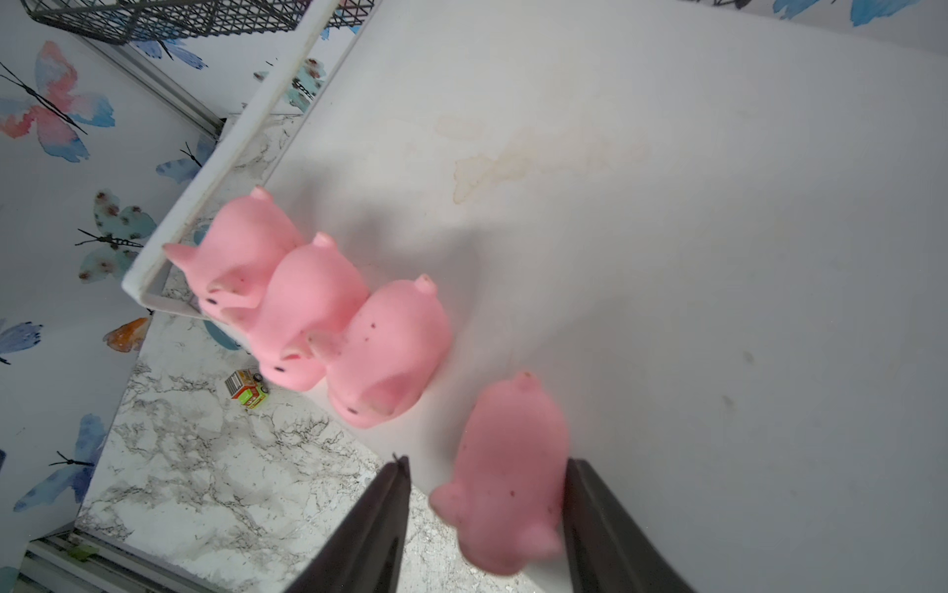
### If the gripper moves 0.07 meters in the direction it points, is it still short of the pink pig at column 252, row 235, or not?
nope

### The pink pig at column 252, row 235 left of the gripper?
yep

